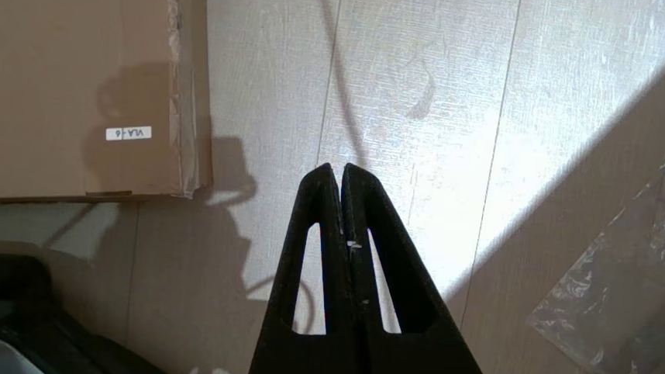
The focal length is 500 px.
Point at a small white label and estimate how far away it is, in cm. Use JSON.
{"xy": [118, 134], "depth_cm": 42.7}
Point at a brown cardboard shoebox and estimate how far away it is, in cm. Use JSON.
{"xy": [7, 85], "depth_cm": 42.8}
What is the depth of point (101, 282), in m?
0.611
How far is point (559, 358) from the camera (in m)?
0.593
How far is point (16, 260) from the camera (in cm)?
54.6
